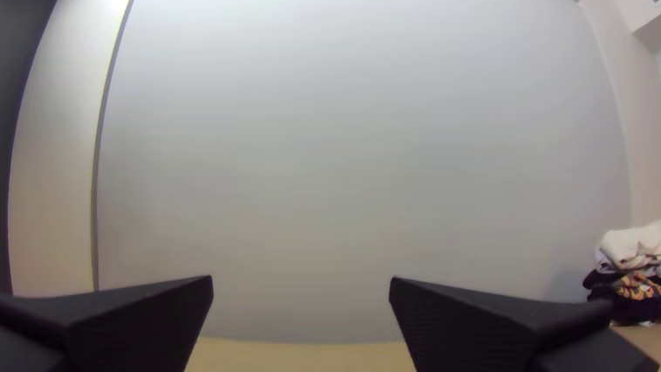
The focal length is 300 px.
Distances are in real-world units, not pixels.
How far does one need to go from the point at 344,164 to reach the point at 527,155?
1.761 feet

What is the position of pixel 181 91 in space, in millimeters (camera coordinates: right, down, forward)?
(-387, -260, 703)

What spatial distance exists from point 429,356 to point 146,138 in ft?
2.674

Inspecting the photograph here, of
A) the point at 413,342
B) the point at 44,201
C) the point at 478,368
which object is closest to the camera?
the point at 478,368

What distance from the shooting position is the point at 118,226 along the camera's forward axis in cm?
65.0

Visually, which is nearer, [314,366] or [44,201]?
[314,366]

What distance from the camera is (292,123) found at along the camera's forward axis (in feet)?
2.298

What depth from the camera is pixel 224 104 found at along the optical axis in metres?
0.701

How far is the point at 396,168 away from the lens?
27.52 inches

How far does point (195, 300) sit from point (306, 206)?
1.941ft

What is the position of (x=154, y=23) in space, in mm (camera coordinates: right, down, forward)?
(-532, -530, 728)

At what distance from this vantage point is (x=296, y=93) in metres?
0.710

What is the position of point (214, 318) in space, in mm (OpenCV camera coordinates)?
(-274, 315, 630)

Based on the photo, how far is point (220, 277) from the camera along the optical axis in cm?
64.6

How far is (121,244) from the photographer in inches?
25.35

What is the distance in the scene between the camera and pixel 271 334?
632mm

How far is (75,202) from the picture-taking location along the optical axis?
2.154 feet

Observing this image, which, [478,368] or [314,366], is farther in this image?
[314,366]

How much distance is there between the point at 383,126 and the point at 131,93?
70.4 centimetres

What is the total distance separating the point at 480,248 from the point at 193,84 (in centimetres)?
85.5

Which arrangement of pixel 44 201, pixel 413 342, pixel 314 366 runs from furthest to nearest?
1. pixel 44 201
2. pixel 314 366
3. pixel 413 342

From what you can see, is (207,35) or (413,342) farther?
(207,35)

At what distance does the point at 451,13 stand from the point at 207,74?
0.736 meters
